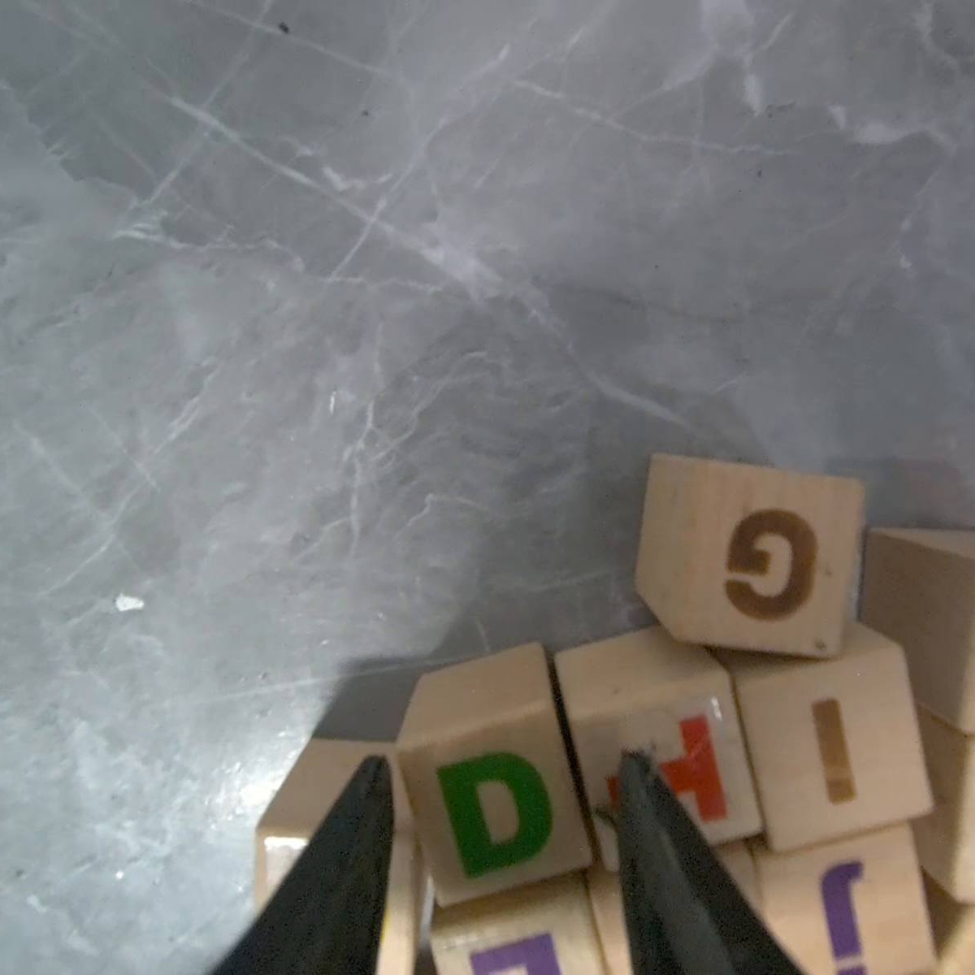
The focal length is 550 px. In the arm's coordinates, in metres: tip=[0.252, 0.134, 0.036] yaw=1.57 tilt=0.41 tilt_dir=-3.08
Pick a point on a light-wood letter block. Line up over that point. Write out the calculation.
Light-wood letter block: at (747, 553)
Where the gripper would land: (483, 787)
Gap right in the picture ≈ 0.046 m
Gap up in the picture ≈ 0.039 m
Picture right, in the arm's axes = (cos(yaw), sin(yaw)) = (cos(1.57), sin(1.57)) = (0.001, 1.000)
Picture up, in the arm's axes = (-sin(yaw), cos(yaw)) = (-1.000, 0.001)
Move = gap right × picture right + gap up × picture up = 0.046 × (0.001, 1.000) + 0.039 × (-1.000, 0.001) = (-0.039, 0.046) m
New position = tip + move = (0.252, 0.134) + (-0.039, 0.046) = (0.213, 0.180) m
Length of the move = √((-0.039)² + 0.046²) = 0.060 m
Lined up before the move (within 0.02 m)? 0.060 ≥ 0.02, so no
